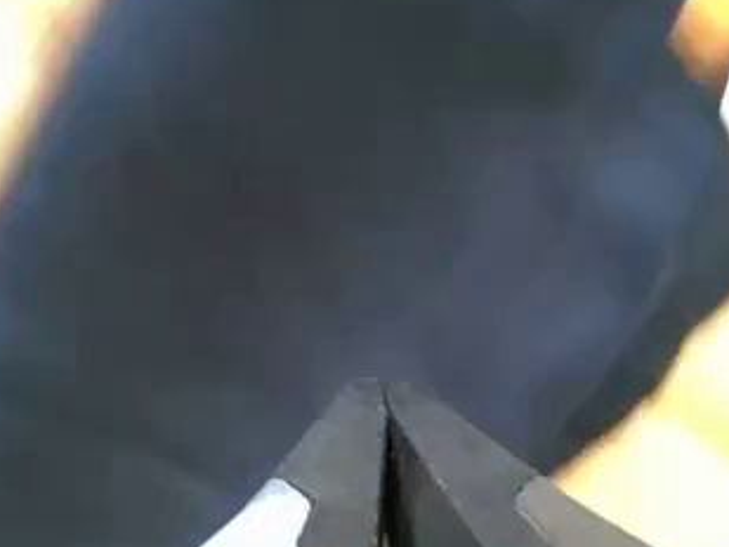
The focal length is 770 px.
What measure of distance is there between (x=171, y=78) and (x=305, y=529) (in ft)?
0.360

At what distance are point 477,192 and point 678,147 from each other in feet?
0.162

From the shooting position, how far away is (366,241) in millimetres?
170

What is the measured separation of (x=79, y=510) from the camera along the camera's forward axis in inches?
6.56

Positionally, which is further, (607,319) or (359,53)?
(607,319)

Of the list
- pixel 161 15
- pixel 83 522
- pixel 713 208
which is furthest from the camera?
pixel 713 208

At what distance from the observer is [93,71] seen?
14.6 cm

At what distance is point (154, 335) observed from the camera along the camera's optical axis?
0.162 metres

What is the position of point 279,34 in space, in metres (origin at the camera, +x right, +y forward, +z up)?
(-0.017, 0.154, 0.048)

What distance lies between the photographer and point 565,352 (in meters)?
0.189

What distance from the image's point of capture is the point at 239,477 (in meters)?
0.175

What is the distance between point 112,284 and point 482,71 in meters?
0.091

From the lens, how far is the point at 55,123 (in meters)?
0.146

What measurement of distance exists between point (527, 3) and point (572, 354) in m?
0.082

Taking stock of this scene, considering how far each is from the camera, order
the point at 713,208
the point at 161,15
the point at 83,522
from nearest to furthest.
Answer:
the point at 161,15 → the point at 83,522 → the point at 713,208

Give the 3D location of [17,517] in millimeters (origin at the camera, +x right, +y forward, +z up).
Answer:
(-77, 163, -54)

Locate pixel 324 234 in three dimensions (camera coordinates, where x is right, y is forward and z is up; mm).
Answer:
(-9, 167, 8)

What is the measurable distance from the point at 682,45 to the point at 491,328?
0.076 m

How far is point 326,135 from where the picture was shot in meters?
0.161

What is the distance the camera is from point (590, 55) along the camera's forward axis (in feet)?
0.563

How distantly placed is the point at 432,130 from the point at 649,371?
0.084m

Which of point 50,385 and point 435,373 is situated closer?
point 50,385
